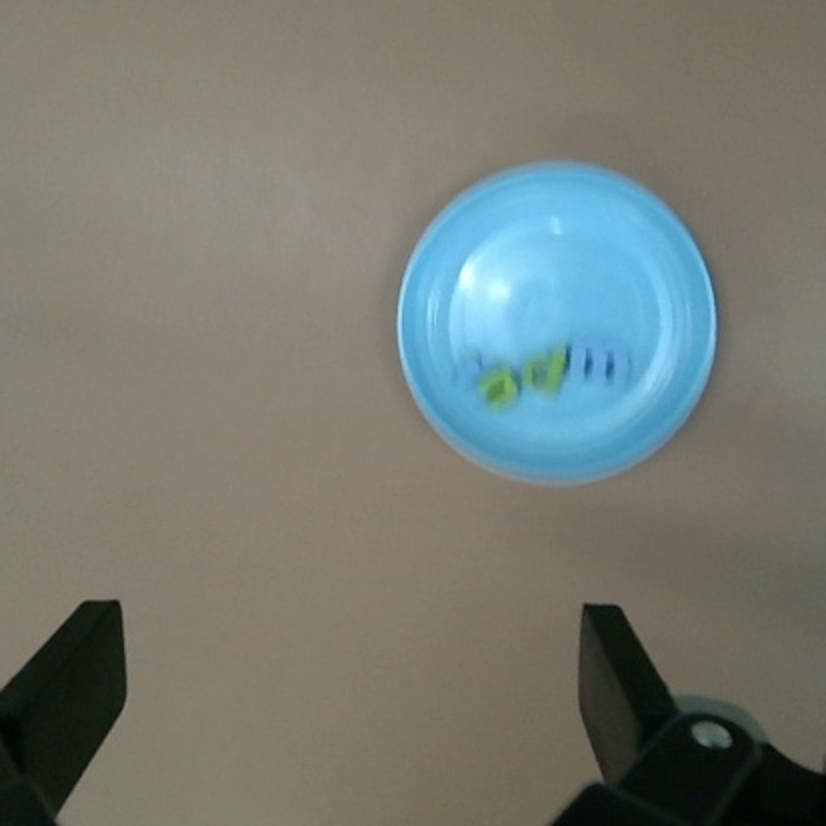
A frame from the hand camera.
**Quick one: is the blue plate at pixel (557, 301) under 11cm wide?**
no

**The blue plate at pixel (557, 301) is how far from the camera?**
Depth: 0.513m.

